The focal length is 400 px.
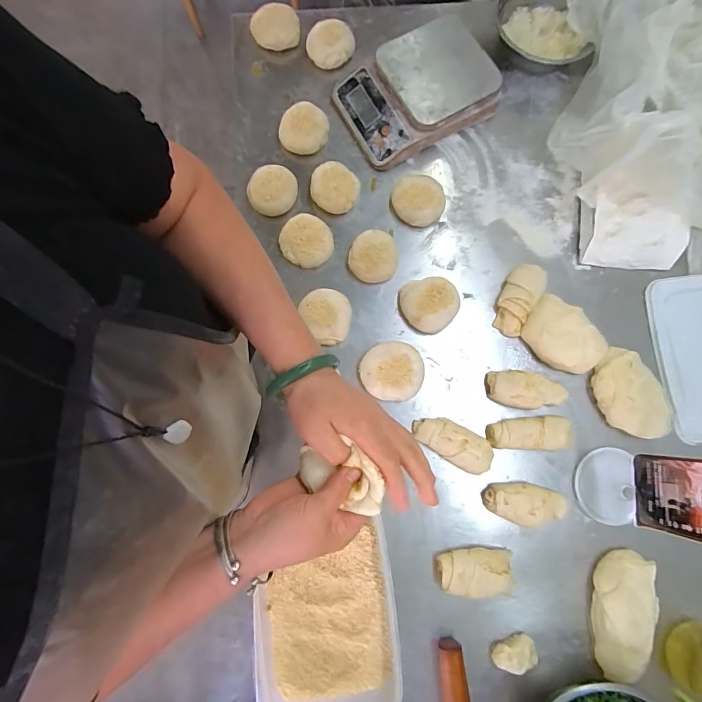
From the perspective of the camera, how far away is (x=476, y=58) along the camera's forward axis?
57.5 cm

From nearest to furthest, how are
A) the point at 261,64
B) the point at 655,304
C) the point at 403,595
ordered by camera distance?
the point at 403,595, the point at 655,304, the point at 261,64

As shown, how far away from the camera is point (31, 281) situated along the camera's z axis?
0.176m

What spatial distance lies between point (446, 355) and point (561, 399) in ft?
0.519

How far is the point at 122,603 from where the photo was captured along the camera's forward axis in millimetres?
237

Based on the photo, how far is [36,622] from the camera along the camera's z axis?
193 mm

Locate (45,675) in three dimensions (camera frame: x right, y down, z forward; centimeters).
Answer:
(-16.0, 17.0, 21.1)

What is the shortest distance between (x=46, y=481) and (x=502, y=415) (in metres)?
0.502

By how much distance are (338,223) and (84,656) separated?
53.2cm

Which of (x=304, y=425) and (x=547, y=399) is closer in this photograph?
(x=304, y=425)

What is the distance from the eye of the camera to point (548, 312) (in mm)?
542

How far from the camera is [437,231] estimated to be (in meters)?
0.592

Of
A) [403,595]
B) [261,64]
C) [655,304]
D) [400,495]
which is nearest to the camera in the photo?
[400,495]

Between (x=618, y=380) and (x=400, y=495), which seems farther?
(x=618, y=380)

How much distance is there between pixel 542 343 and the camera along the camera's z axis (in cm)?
53.9

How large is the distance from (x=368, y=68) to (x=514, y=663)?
813mm

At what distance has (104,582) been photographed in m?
0.220

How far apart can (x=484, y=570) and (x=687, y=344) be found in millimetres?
423

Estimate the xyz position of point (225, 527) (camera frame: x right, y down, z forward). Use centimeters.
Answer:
(-9.9, 14.0, 31.9)

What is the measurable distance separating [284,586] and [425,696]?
214 millimetres

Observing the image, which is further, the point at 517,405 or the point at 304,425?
the point at 517,405

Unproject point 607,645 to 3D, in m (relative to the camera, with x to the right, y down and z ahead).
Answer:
(0.304, 0.350, 0.477)

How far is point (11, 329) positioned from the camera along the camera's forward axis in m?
0.174
